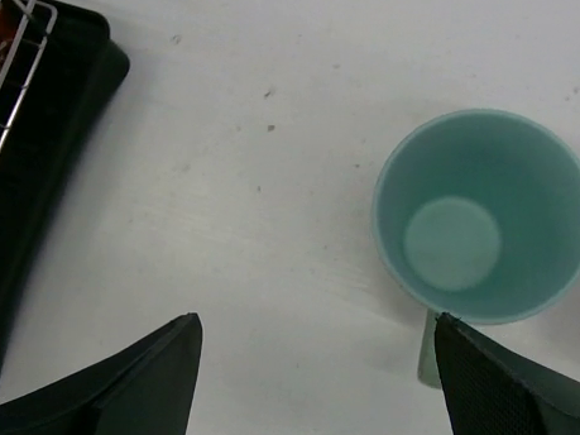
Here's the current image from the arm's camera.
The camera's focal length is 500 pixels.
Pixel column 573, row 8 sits 35.6 centimetres from the camera.
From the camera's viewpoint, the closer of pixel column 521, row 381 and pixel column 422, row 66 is pixel column 521, row 381.
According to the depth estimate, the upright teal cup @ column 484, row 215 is 32.9 centimetres from the camera.
